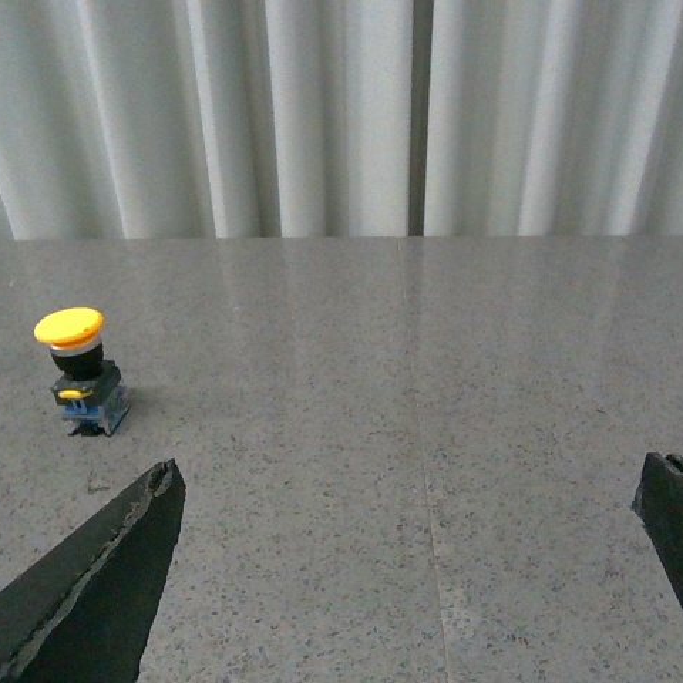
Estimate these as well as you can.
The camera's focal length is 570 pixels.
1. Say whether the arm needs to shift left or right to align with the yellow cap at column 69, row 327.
left
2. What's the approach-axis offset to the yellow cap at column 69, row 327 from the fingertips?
~0.220 m
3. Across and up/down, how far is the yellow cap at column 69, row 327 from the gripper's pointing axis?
0.176 m left, 0.088 m down
